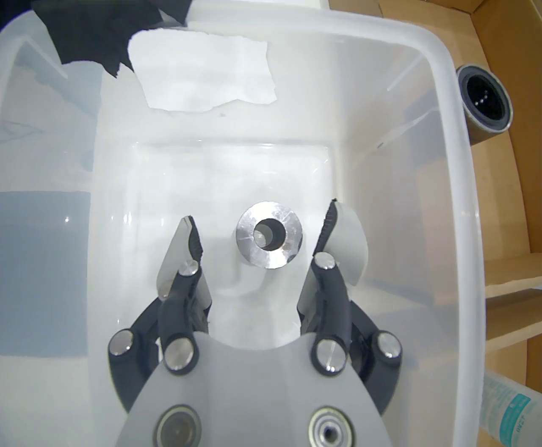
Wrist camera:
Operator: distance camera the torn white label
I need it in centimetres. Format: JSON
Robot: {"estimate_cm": 10.3}
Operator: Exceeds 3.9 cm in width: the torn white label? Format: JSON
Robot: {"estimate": true}
